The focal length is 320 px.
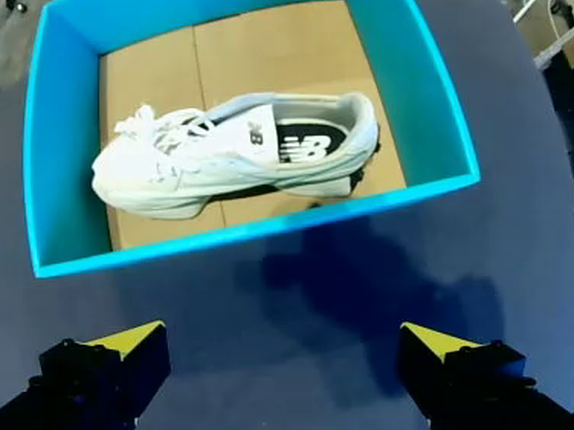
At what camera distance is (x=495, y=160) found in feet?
1.18

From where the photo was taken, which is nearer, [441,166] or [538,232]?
[441,166]

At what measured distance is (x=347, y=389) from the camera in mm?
338

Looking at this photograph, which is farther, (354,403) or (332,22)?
(332,22)

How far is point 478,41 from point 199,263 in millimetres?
504

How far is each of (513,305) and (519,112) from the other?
278 mm

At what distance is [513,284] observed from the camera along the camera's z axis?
34.7cm

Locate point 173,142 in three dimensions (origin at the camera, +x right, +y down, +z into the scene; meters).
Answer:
(-0.097, -0.062, 0.259)

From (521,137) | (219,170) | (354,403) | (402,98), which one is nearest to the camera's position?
(219,170)

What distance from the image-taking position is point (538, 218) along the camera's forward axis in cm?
35.4

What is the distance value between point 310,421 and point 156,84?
0.46 m

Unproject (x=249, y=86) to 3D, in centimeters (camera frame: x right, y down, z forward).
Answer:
(-4.4, -15.3, 35.9)

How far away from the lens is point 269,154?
24.8cm

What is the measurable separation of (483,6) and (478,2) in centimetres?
1.1

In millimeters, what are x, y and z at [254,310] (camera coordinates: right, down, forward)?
(-36, 106, 344)

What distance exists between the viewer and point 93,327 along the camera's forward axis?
0.34 metres

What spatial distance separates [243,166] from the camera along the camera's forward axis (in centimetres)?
24.2

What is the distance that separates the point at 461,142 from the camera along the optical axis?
22.0cm

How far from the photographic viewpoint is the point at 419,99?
0.884 ft

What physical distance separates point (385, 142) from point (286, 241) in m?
0.16

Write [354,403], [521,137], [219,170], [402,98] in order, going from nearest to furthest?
[219,170] → [402,98] → [354,403] → [521,137]

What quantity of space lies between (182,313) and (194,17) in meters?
0.37

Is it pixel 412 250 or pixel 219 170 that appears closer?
pixel 219 170
